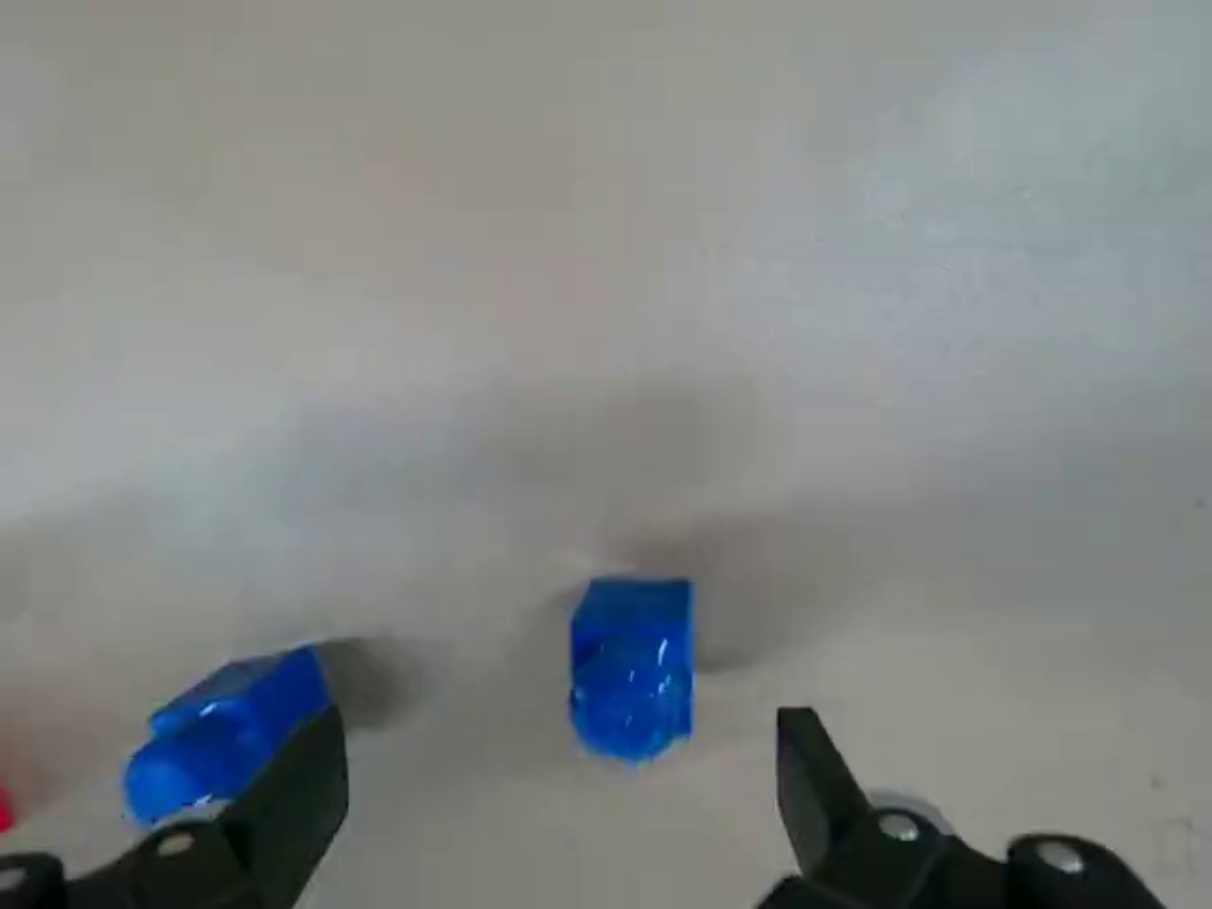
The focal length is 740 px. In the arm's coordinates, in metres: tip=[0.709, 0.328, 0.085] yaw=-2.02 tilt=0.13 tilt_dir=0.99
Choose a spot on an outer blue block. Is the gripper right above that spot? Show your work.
Outer blue block: at (631, 665)
Going straight down, the gripper lands at: (588, 667)
Offset right in the picture ≈ 0.010 m
Offset up in the picture ≈ 0.002 m
Picture right, in the arm's axes = (cos(yaw), sin(yaw)) = (cos(-2.02), sin(-2.02)) = (-0.434, -0.901)
Picture up, in the arm's axes = (-sin(yaw), cos(yaw)) = (0.901, -0.434)
Move = offset right × picture right + offset up × picture up = 0.010 × (-0.434, -0.901) + 0.002 × (0.901, -0.434) = (-0.003, -0.010) m
Target = tip + move = (0.709, 0.328) + (-0.003, -0.010) = (0.706, 0.318) m
Distance to move = √((-0.003)² + (-0.010)²) = 0.010 m
Lined up (within 0.02 m)? 0.010 < 0.02, so yes
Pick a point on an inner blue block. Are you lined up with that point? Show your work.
Inner blue block: at (228, 730)
Going straight down, the gripper lands at: (588, 667)
Offset right in the picture ≈ -0.102 m
Offset up in the picture ≈ -0.024 m
Picture right, in the arm's axes = (cos(yaw), sin(yaw)) = (cos(-2.02), sin(-2.02)) = (-0.434, -0.901)
Picture up, in the arm's axes = (-sin(yaw), cos(yaw)) = (0.901, -0.434)
Move = offset right × picture right + offset up × picture up = -0.102 × (-0.434, -0.901) + (-0.024) × (0.901, -0.434) = (0.023, 0.102) m
Target = tip + move = (0.709, 0.328) + (0.023, 0.102) = (0.732, 0.430) m
Distance to move = √(0.023² + 0.102²) = 0.105 m
Lined up (within 0.02 m)? 0.105 ≥ 0.02, so no
